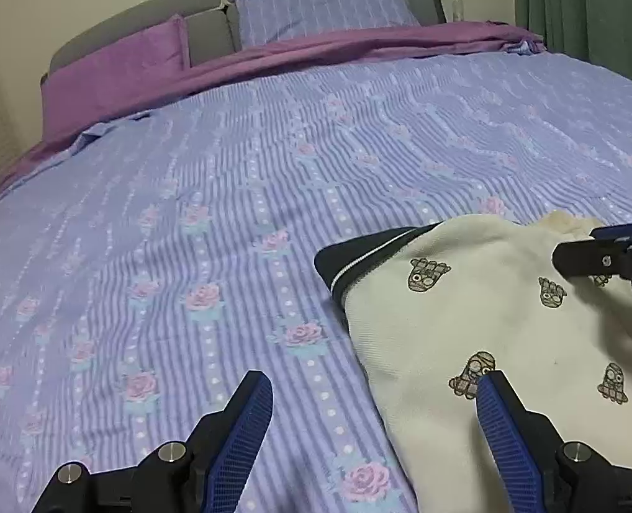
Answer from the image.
For this image, determine the depth of point (105, 69). Answer in cm. Roughly is fine.
130
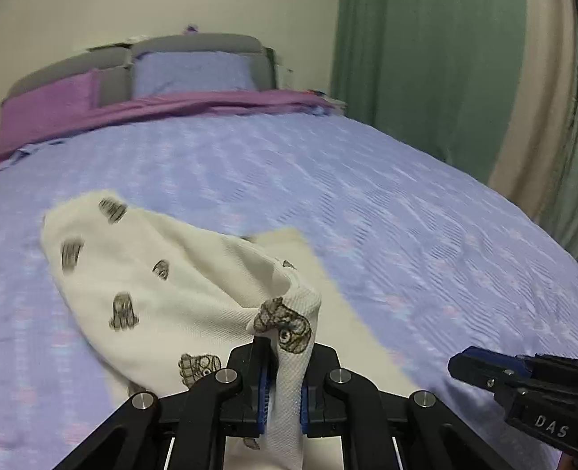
For this image, determine the depth of point (208, 189). Answer in cm. Roughly is fine.
37
